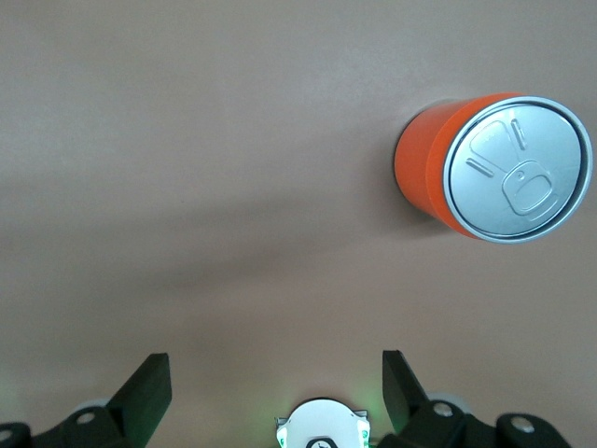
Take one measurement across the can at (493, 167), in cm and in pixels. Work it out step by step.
Real span ≈ 16.5 cm
Edges: (493, 94), (493, 241)
Span in the image = 241 - 94 = 147 px
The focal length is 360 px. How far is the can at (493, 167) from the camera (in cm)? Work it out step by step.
Depth = focal length · real span / span in the image = 360 · 16.5 / 147 = 40.4 cm
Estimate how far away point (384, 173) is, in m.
0.597
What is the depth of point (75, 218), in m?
0.623
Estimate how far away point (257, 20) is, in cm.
54.4
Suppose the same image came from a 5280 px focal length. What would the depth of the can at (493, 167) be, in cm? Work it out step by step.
Depth = focal length · real span / span in the image = 5280 · 16.5 / 147 = 592.7 cm
